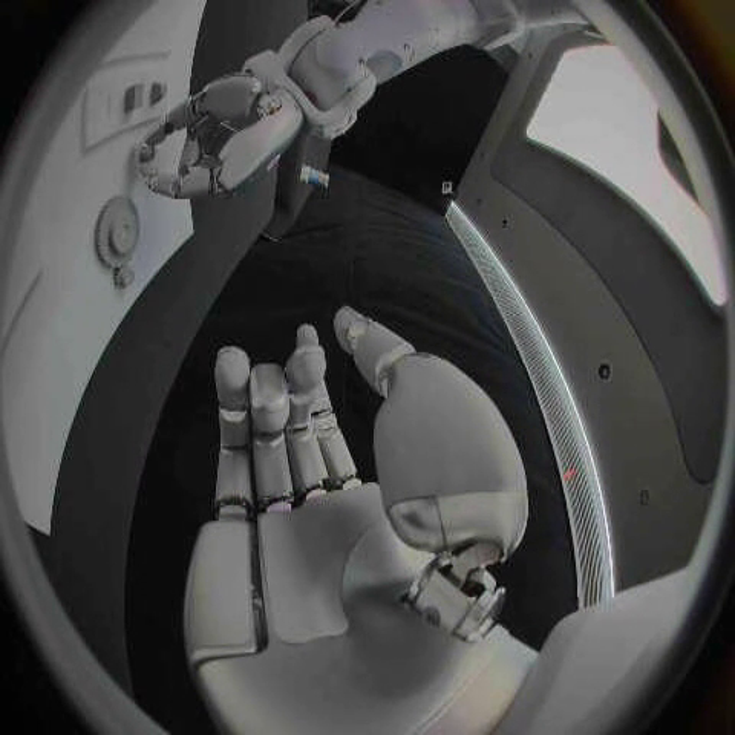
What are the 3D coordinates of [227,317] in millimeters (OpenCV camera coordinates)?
(-559, -165, 751)

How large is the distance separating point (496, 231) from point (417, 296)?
1.249 metres

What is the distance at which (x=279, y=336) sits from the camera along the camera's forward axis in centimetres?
78.8

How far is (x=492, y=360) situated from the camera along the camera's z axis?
1.142 m

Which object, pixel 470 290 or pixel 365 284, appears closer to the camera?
pixel 365 284

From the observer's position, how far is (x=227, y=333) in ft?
2.373

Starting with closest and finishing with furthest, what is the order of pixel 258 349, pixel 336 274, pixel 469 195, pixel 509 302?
pixel 258 349 → pixel 336 274 → pixel 509 302 → pixel 469 195

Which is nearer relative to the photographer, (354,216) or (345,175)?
(354,216)

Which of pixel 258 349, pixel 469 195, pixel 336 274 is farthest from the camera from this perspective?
pixel 469 195

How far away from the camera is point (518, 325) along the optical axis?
128.8cm

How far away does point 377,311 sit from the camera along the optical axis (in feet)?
3.349

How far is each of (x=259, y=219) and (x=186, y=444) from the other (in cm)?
62.9

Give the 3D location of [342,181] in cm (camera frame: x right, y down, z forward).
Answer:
(-20.0, -154.3, 182.1)

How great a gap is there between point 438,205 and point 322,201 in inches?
66.37

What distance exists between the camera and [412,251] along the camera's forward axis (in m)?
1.470

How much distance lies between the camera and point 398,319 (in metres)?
1.044

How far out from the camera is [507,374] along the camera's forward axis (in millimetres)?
1133

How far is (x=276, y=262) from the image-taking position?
3.182 feet

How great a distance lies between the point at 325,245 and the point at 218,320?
0.710m

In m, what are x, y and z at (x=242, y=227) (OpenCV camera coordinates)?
(-0.318, -0.300, 0.454)

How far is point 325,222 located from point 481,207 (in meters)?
1.724

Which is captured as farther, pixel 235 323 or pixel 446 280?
pixel 446 280

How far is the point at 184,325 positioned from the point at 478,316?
5.178 feet
